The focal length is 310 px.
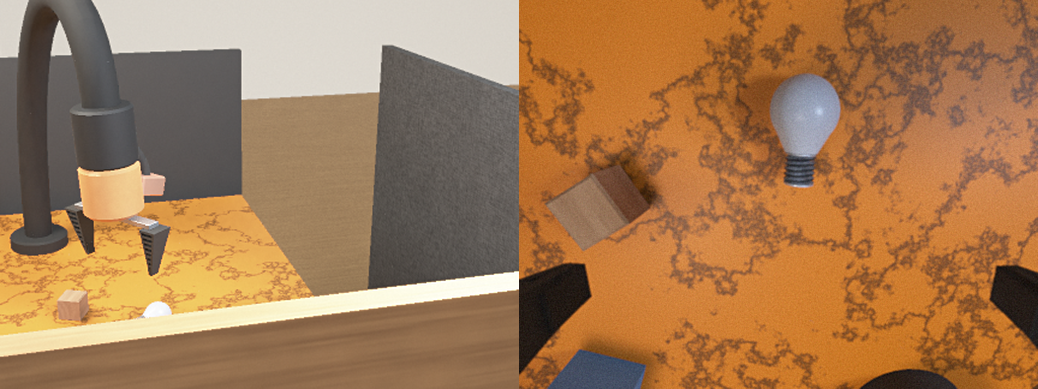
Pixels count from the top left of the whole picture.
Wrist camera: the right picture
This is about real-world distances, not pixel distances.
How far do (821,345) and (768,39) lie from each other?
0.194 metres

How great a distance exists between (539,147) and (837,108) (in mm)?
166

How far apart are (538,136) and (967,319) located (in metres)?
0.288

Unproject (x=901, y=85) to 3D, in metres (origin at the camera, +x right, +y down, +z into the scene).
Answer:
(0.067, -0.060, 0.170)

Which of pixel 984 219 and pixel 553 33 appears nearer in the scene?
pixel 553 33

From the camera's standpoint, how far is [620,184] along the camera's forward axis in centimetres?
16.7

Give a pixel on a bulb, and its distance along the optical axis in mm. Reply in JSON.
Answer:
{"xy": [803, 123], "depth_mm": 141}

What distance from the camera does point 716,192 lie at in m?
0.183

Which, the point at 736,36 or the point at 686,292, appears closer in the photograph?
the point at 736,36

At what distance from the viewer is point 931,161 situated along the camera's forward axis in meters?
0.181

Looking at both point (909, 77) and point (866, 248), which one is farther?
point (866, 248)

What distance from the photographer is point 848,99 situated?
0.171m

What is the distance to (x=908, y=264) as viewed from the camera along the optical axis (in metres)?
0.197

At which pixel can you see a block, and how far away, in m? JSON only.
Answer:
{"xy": [598, 206], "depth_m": 0.153}

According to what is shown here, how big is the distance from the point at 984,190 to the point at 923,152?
45 mm

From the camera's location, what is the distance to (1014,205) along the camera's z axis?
18.8 centimetres

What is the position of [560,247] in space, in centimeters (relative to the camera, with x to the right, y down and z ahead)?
(-13.4, 3.3, 19.0)

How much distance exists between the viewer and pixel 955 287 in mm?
202

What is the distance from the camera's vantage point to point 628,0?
15.7cm
